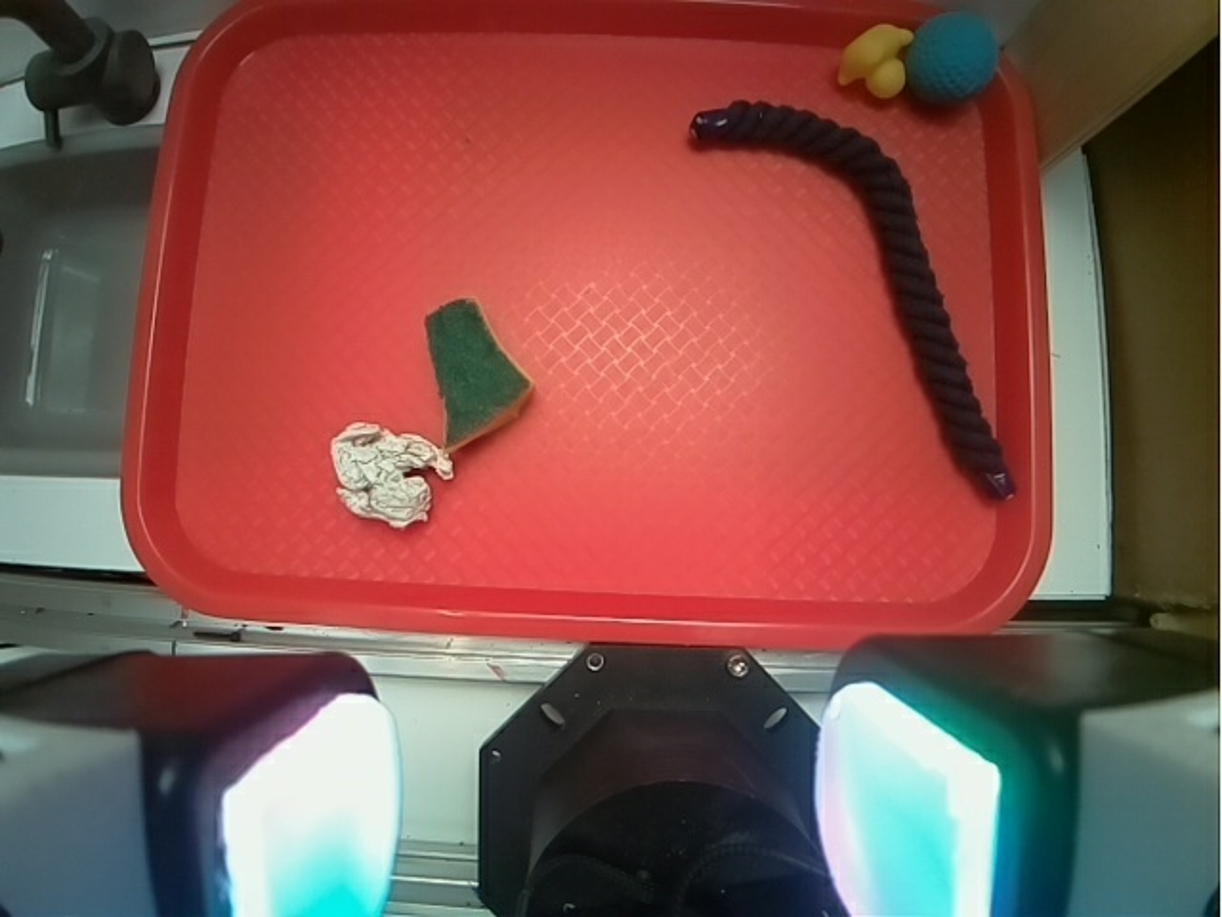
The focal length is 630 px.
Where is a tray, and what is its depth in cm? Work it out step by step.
Location: (575, 574)
Opposite edges: (140, 325), (1043, 325)
Size in pixels = 1043 − 140 = 903 px
Actual size ≈ 40.5 cm
Depth = focal length × actual size ÷ size in pixels = 630 × 40.5 ÷ 903 = 28.3 cm
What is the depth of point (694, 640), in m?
0.265
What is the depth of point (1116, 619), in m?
0.272
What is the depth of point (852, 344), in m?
0.280
